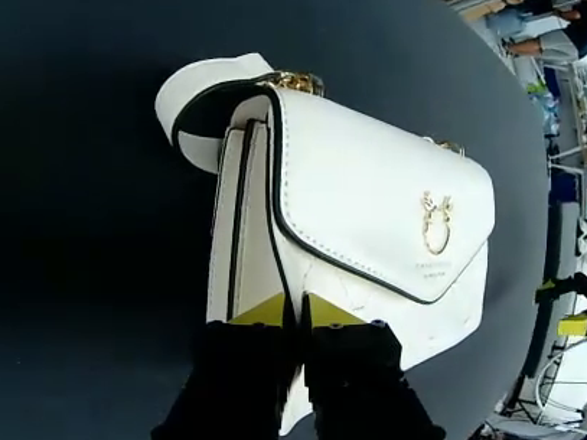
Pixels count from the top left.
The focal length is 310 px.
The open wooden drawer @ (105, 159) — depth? Not in the image.
Camera distance of pixel (446, 168)? 5.9 inches.
Check: pixel (81, 228) nearer than 7 inches to camera? Yes.
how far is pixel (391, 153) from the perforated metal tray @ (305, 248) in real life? Not visible.
Point to a gold clasp. (436, 221)
